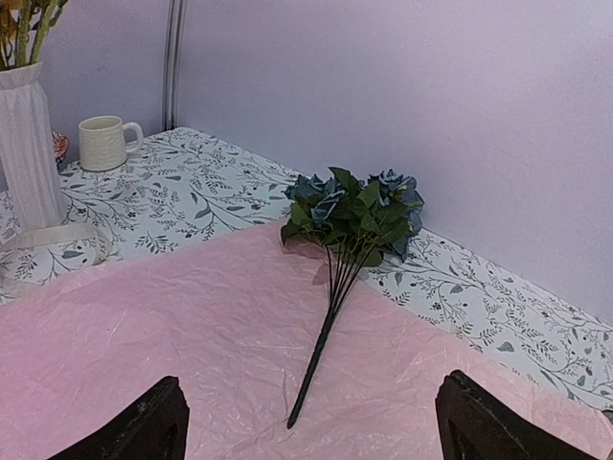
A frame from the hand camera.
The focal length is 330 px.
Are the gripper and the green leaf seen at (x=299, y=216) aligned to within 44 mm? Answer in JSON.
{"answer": false}

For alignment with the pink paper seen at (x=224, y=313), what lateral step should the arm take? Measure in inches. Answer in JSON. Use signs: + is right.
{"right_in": -3.6}

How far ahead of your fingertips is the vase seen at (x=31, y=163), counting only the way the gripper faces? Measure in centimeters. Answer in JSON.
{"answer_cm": 25.5}

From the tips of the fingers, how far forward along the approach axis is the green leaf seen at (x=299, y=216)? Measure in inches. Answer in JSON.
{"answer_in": 14.5}

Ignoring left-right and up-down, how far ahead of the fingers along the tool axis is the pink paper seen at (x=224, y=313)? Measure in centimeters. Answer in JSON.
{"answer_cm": 20.6}

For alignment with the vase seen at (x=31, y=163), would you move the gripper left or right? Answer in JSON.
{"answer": "left"}

